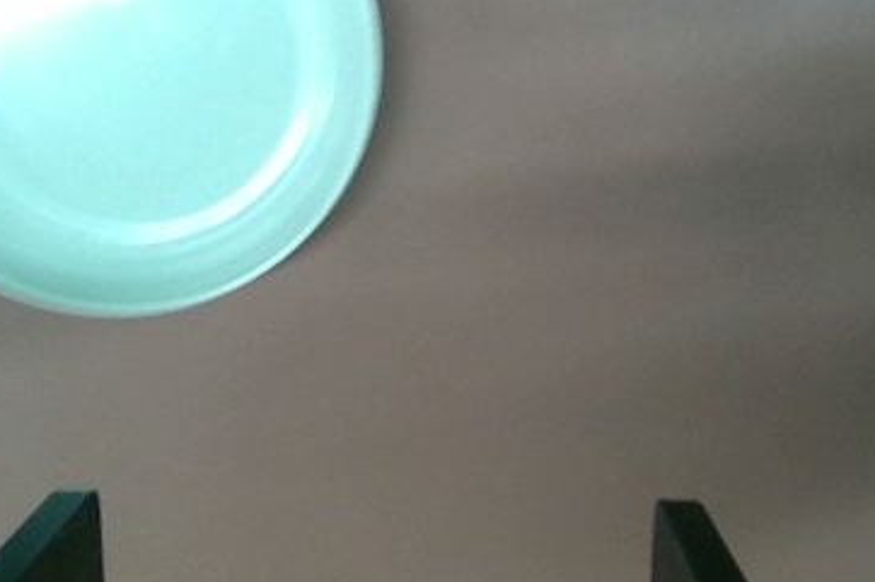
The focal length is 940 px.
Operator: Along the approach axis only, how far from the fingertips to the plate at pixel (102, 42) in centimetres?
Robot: 21.0
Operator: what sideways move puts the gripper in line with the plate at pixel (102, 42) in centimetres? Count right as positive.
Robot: -12.1
